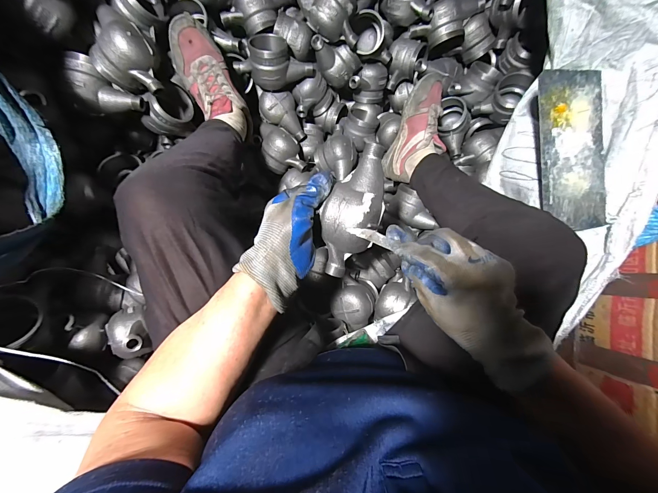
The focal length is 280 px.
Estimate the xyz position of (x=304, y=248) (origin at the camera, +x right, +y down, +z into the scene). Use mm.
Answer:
(-26, 2, 296)

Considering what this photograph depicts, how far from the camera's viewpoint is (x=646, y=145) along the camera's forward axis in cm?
40.3

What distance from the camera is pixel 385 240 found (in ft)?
1.002

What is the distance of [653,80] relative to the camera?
15.37 inches

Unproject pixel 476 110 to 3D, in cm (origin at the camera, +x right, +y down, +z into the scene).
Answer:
(34.0, -31.4, 65.2)

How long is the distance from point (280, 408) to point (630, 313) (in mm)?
605

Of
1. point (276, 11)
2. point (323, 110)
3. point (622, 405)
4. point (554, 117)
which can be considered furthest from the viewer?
point (323, 110)

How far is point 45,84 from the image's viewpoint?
442mm

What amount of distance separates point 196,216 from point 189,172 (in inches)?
2.02

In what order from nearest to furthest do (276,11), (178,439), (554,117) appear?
(178,439) < (554,117) < (276,11)

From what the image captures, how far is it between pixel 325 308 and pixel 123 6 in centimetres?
62.3

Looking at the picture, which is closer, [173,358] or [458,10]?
[173,358]

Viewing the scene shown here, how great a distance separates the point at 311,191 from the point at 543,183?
0.362m

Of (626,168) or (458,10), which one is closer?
(626,168)

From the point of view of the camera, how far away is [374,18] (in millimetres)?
590

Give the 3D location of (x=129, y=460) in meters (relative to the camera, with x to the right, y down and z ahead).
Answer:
(-0.136, 0.146, 0.190)

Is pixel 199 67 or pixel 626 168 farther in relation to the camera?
pixel 199 67

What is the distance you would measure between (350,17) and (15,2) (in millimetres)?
524

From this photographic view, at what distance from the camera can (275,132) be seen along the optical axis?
621 mm

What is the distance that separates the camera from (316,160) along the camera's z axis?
66.4 centimetres

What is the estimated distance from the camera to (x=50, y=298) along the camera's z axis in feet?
1.421

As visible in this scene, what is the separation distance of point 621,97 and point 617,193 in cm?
14.1

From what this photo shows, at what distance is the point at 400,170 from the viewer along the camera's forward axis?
0.657 m
